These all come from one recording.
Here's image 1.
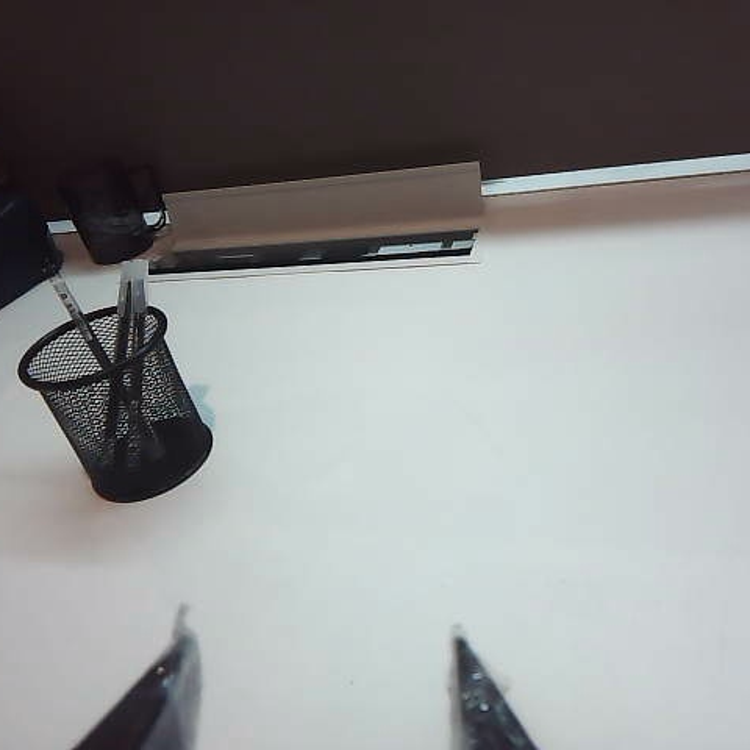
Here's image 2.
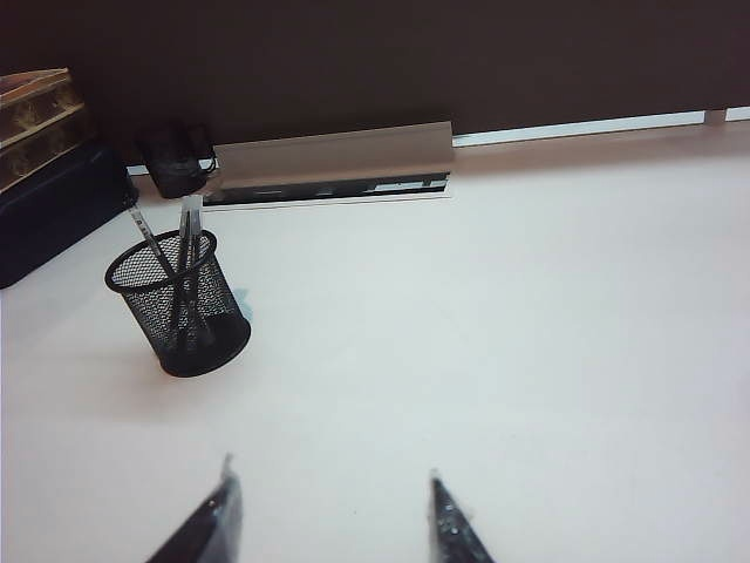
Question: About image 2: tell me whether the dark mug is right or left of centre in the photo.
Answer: left

